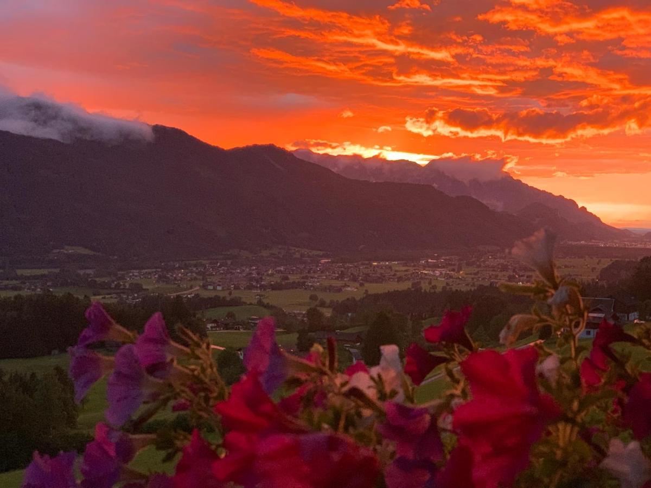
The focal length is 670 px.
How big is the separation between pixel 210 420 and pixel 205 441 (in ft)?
0.12

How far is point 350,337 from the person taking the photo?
50594 millimetres

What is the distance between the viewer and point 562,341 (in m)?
1.11

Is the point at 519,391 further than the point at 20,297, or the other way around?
the point at 20,297

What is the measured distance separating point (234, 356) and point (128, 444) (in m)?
1.76

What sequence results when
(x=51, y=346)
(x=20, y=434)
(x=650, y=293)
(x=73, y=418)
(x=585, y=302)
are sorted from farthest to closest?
(x=51, y=346) → (x=73, y=418) → (x=20, y=434) → (x=650, y=293) → (x=585, y=302)

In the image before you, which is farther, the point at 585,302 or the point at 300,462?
the point at 585,302

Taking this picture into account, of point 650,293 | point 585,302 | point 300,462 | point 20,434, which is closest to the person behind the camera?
point 300,462

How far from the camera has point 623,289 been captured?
28.9m

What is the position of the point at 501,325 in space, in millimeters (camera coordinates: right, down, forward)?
(7544, 3475, 28594)

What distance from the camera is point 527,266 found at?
1.17 meters

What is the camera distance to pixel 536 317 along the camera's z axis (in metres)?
1.12

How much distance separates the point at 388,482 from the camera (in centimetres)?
86

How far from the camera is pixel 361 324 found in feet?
219

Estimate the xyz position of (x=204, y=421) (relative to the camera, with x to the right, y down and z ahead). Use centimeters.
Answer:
(-21, 30, 113)

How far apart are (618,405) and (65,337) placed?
7754 centimetres

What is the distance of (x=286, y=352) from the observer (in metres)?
1.12

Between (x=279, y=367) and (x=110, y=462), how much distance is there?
13.5 inches

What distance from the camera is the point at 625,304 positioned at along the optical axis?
24.5m

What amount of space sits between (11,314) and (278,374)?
81.5 meters

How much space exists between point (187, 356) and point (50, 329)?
255ft

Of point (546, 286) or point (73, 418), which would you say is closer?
point (546, 286)

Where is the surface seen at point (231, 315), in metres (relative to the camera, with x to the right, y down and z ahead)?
(-10.11, 7.70, 72.06)
